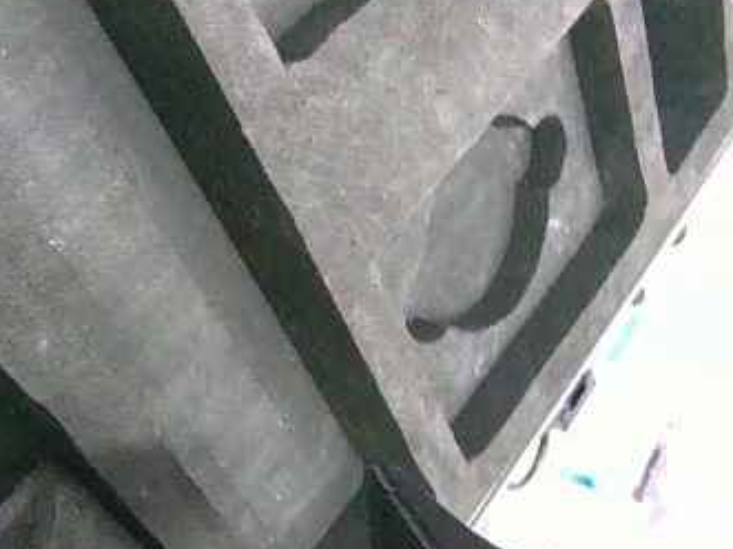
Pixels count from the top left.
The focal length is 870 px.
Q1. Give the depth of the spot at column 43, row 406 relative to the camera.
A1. 4.6 inches

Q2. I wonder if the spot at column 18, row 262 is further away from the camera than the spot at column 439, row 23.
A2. no

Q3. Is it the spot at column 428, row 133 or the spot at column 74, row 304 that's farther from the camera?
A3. the spot at column 428, row 133

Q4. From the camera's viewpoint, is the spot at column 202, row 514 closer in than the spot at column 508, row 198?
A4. yes

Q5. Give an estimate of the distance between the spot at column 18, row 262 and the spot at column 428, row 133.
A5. 3.4 inches

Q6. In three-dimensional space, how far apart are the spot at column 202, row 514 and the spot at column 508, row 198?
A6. 4.7 inches

